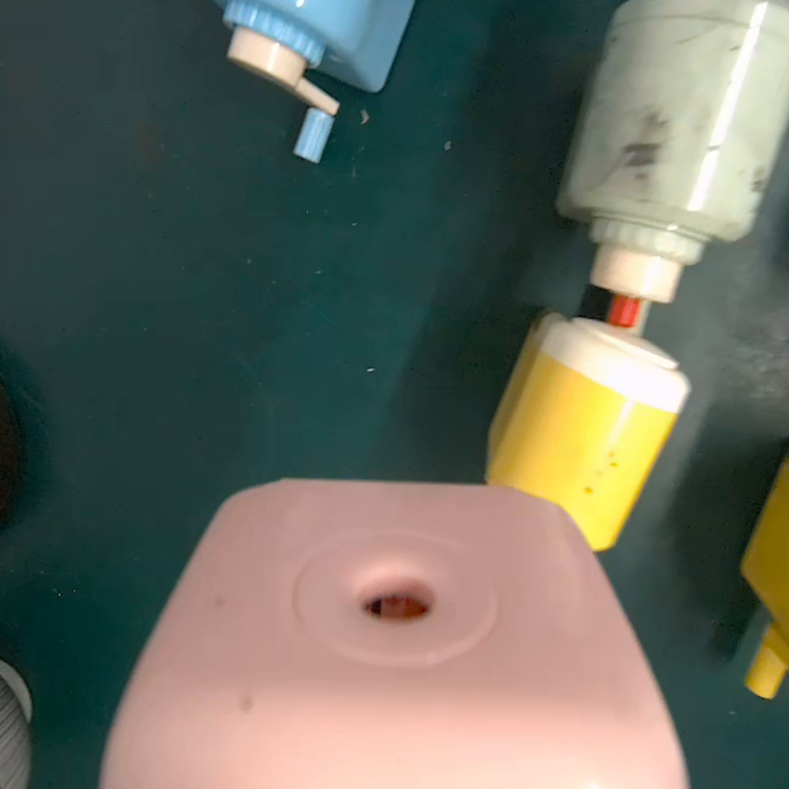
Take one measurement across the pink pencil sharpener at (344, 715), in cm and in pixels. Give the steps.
Actual size ≈ 5.6 cm
Endpoints: (116, 715), (669, 715)
Size in pixels = 669 - 116 = 553 px
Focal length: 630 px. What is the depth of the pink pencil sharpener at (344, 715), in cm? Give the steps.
Depth = focal length × actual size / size in pixels = 630 × 5.6 / 553 = 6.4 cm
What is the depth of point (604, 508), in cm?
19.4
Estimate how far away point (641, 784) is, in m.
0.06
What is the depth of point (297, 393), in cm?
29.6
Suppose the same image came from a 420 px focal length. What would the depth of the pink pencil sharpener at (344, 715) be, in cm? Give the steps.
Depth = focal length × actual size / size in pixels = 420 × 5.6 / 553 = 4.3 cm
